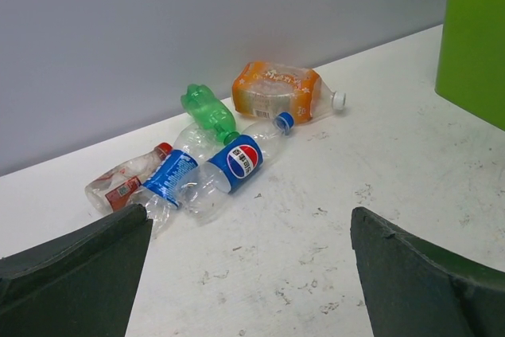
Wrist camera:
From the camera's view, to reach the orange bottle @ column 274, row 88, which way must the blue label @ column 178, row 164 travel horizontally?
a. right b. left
a
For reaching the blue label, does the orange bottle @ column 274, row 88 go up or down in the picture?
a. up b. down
b
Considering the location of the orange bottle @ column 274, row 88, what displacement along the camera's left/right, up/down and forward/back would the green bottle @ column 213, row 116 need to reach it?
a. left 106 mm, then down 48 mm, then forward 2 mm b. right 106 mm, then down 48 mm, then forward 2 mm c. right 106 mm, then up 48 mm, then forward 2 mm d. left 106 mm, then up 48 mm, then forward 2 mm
c
